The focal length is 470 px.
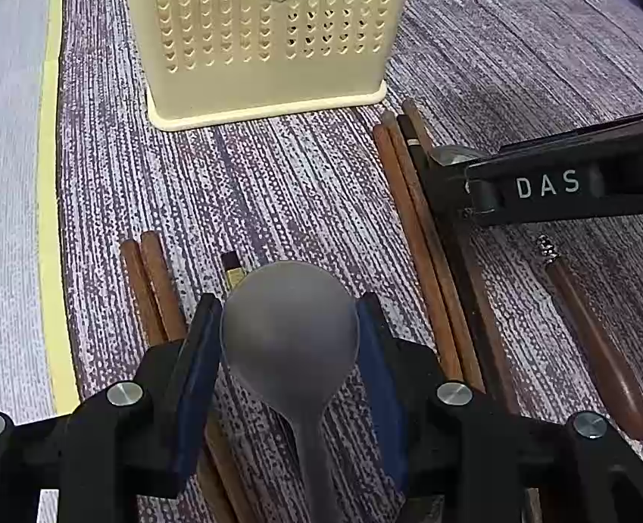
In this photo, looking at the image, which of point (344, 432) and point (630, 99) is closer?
point (344, 432)

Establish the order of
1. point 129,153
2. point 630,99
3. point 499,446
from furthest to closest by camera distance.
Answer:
point 630,99 → point 129,153 → point 499,446

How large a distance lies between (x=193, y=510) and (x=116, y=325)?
0.255 feet

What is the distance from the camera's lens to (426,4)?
319 millimetres

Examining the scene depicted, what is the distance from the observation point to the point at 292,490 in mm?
149

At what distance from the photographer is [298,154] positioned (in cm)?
22.6

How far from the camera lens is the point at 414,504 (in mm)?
137

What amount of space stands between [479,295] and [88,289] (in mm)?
164

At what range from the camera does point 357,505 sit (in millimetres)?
148

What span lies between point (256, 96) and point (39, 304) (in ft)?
0.48

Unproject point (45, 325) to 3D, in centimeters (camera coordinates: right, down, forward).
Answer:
(-11.1, 3.0, 16.6)

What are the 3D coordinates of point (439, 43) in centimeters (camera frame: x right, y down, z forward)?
(8.5, -14.8, 29.2)

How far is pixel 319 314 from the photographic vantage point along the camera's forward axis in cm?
11.8

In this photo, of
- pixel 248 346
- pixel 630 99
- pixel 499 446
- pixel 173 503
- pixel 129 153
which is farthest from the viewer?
pixel 630 99

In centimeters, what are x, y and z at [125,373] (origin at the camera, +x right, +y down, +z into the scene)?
(-7.2, 4.4, 16.2)

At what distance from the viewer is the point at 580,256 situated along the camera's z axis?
0.21m

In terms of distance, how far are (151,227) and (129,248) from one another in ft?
0.05

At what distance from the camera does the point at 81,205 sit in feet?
0.64

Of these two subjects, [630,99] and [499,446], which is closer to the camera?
[499,446]

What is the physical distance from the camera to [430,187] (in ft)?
0.68

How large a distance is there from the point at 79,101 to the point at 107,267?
11.5 cm

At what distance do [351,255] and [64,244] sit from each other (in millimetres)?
127

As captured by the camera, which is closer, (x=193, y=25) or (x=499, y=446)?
(x=499, y=446)
